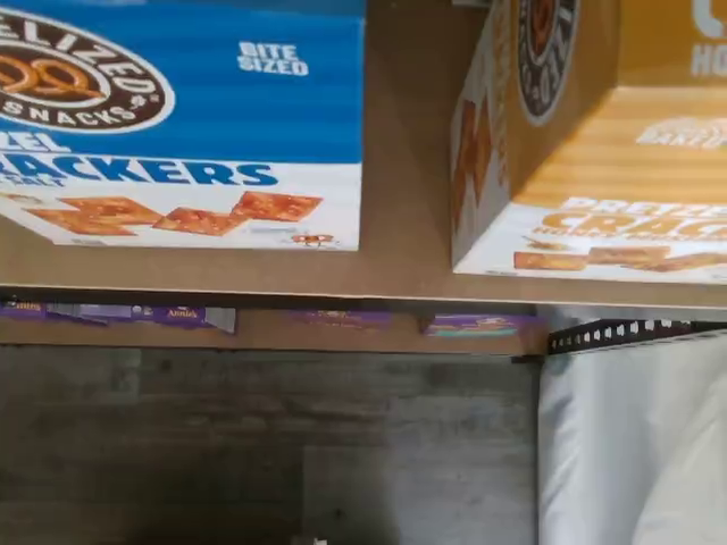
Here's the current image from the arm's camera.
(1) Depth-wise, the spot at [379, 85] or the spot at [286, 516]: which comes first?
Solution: spot at [379, 85]
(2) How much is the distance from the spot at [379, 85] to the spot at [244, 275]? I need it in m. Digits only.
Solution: 0.113
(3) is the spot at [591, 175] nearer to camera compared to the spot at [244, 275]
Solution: yes
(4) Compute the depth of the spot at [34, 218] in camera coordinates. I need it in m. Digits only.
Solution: 0.270
